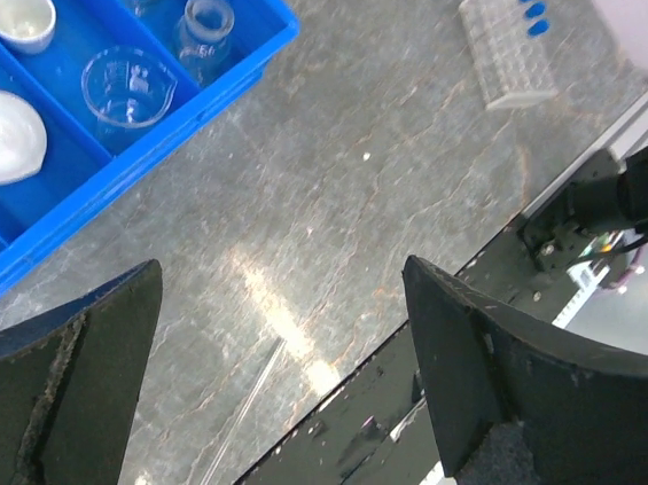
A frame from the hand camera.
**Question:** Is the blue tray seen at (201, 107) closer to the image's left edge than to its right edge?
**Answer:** yes

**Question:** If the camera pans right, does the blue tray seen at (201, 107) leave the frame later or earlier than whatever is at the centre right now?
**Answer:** earlier

